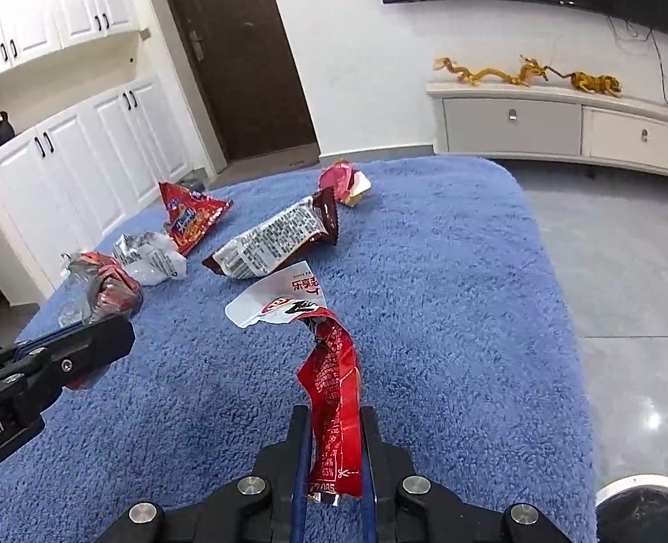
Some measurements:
Question: Compare the depth of point (443,473) and point (347,44); which is closer to the camera?
Answer: Point (443,473)

Question: Estimate the camera's range to point (407,414).
Answer: 14.4 centimeters

Question: Please tell me the depth of point (279,292) as seen from the camera.
Answer: 16.1 centimeters

Question: Is point (504,409) in front of point (354,442), as seen from the camera? (Y/N)
Answer: N

Question: From this vantage point, how far off is point (480,531)?
Answer: 5.6 centimeters

